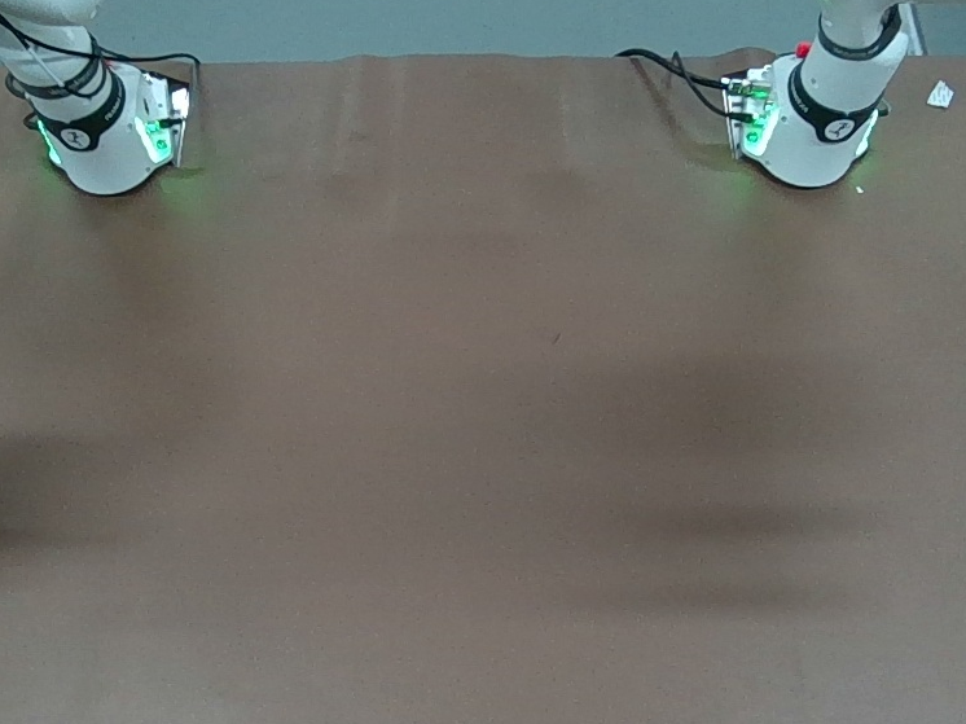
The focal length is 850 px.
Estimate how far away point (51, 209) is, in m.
1.292
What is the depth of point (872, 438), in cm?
113.8
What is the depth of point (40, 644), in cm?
106.1
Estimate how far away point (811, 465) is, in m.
1.121
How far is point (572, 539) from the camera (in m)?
1.091
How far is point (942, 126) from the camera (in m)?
1.312
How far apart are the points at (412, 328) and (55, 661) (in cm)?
63.1
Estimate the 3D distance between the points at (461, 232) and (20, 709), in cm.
85.5
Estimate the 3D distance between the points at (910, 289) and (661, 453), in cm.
44.9
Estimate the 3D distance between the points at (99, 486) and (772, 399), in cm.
90.6
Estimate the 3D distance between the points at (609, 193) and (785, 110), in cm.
26.4
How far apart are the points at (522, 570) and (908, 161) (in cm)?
86.6
